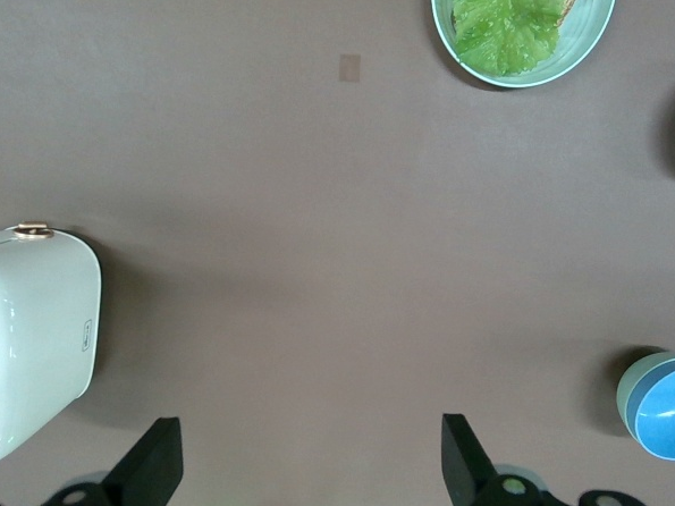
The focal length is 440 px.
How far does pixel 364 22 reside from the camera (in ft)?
1.63

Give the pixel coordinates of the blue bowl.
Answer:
(671,411)

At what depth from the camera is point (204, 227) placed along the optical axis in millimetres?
551

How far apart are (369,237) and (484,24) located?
0.27 metres

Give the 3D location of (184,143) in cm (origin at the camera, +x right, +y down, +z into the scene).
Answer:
(-18.4, -13.2, 53.0)

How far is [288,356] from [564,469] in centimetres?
42.6

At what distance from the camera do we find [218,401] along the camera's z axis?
1.979ft

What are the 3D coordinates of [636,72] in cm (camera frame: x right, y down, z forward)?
(34.7, -21.0, 50.3)

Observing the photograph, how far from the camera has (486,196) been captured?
0.54 meters

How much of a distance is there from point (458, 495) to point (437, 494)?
1.925 ft

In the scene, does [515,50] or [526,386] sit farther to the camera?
[526,386]

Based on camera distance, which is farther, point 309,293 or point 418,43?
point 309,293

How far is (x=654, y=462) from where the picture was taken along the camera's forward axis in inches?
24.07

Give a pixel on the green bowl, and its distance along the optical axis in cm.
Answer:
(632, 391), 53.9 cm

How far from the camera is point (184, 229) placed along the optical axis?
553 millimetres

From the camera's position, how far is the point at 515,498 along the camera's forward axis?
98 mm

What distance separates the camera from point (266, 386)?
59.7 cm

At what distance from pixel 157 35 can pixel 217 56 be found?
72 millimetres

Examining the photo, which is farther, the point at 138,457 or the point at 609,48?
the point at 609,48
